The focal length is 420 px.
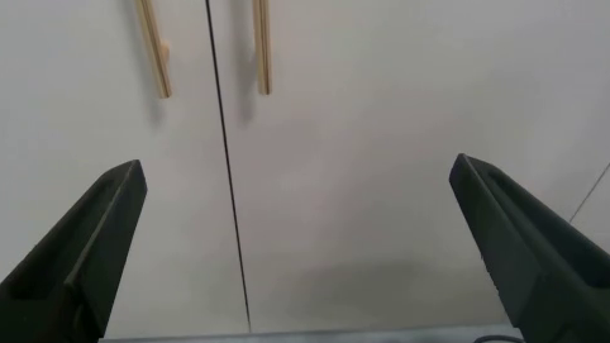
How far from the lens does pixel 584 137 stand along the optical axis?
17.05 inches

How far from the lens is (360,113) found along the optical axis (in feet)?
1.222

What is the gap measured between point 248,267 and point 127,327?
241 millimetres

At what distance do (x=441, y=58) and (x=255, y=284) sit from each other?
359 millimetres

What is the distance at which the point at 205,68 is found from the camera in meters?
0.321

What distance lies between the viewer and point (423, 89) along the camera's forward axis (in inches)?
14.35

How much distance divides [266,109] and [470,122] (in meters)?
0.192

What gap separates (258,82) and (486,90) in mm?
202

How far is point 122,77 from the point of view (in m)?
0.315

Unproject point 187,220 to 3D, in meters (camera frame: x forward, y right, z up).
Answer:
(0.438, -0.128, -0.054)

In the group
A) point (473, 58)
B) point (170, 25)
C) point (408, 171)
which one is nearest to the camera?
point (170, 25)

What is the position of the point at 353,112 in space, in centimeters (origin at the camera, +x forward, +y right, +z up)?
(37.0, 4.3, 5.2)

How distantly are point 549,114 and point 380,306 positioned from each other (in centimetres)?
36.4

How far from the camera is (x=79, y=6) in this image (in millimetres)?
274

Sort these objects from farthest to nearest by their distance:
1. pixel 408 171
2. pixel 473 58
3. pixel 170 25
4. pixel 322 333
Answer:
pixel 322 333
pixel 408 171
pixel 473 58
pixel 170 25

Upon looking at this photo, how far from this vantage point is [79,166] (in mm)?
365

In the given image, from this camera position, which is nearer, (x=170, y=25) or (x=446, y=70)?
(x=170, y=25)

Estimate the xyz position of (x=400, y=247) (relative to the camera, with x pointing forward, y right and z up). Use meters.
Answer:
(0.524, 0.120, -0.096)

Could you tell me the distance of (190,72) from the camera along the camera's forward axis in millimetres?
322

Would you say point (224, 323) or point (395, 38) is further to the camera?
point (224, 323)

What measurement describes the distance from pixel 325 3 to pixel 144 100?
0.162m

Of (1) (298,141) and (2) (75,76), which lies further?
(1) (298,141)

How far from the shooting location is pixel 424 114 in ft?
1.257
